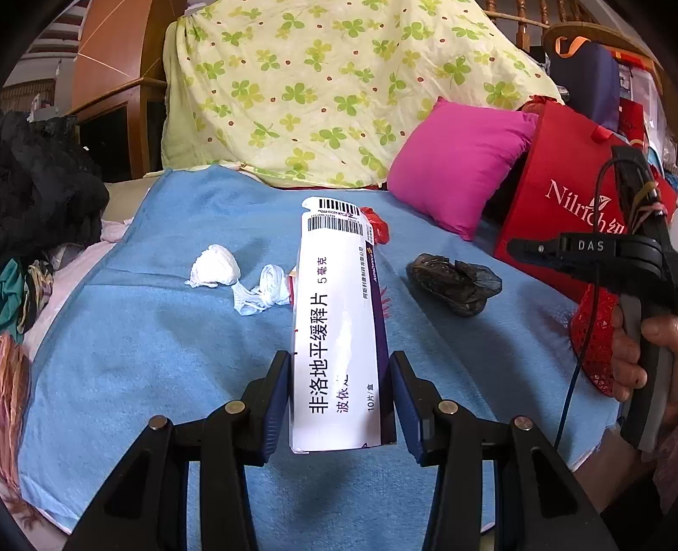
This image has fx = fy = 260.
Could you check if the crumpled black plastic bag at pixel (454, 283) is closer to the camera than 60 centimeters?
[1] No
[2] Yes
[2]

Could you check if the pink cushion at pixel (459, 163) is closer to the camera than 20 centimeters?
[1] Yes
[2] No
[2]

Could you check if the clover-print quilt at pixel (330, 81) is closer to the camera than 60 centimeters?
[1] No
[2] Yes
[1]

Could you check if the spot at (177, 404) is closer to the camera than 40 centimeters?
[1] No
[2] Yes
[2]

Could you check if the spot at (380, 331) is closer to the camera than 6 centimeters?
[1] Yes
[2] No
[2]

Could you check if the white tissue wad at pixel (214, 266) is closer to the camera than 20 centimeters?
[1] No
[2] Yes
[1]

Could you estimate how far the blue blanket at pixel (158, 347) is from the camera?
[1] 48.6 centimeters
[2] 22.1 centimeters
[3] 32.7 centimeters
[2]

